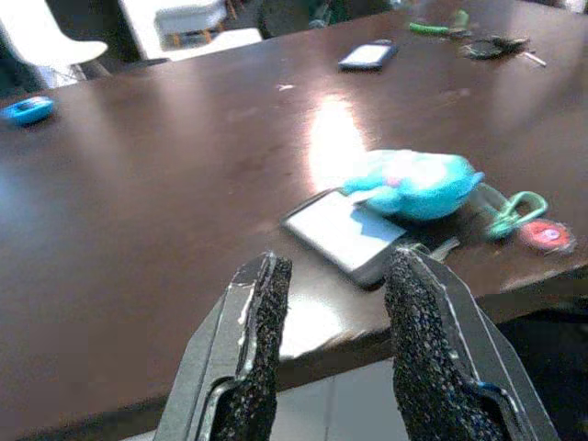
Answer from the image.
> Which is further into the scene, the surface at 180,202 or the surface at 508,189?
The surface at 180,202
> Estimate the depth separation of the flat grey card seen at 344,235 relative to the surface at 401,266.
~18.1 centimetres
> Looking at this photo, what's the depth of the surface at 510,97?
~43.8 centimetres
> what depth is the surface at 152,348 at
~23.0 centimetres
